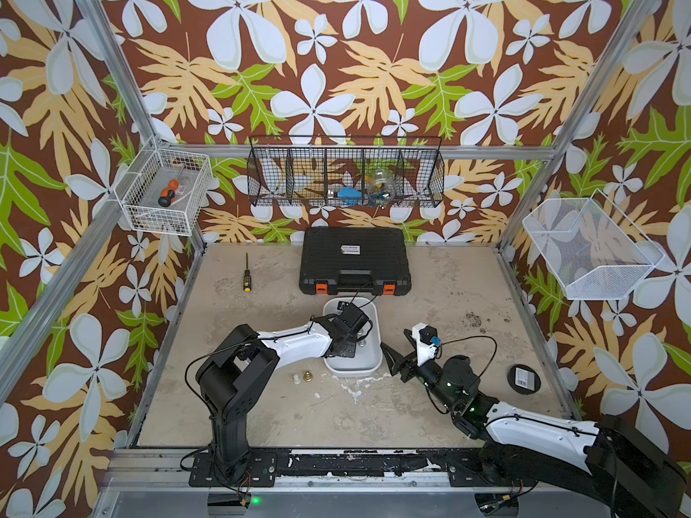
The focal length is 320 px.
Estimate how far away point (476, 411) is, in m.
0.639
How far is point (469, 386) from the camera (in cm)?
59.9
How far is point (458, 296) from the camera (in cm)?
108.7
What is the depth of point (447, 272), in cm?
114.8
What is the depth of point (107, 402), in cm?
75.6
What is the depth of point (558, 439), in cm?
49.6
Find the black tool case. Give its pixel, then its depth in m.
(342, 260), 1.104 m
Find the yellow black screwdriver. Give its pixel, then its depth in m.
(247, 276), 1.112 m
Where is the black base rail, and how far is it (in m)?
(461, 467), 0.727 m
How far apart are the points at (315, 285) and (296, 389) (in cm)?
32.8
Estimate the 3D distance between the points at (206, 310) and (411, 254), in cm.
75.8
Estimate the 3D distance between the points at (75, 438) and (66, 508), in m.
0.130
